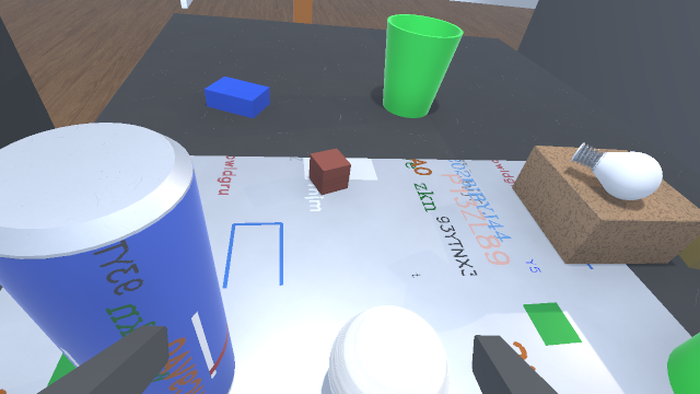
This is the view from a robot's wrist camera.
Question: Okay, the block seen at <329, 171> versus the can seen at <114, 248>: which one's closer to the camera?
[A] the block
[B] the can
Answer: [B] the can

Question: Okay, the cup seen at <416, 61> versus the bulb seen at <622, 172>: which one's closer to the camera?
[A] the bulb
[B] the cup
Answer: [A] the bulb

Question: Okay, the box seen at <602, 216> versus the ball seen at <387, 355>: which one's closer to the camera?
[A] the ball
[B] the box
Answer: [A] the ball

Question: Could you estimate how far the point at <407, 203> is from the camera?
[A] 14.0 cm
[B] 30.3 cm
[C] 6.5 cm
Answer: [B] 30.3 cm

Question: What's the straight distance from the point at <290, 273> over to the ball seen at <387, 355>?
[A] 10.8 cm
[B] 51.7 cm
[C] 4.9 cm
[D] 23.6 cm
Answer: [A] 10.8 cm

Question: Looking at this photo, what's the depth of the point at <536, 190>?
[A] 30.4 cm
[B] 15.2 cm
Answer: [A] 30.4 cm

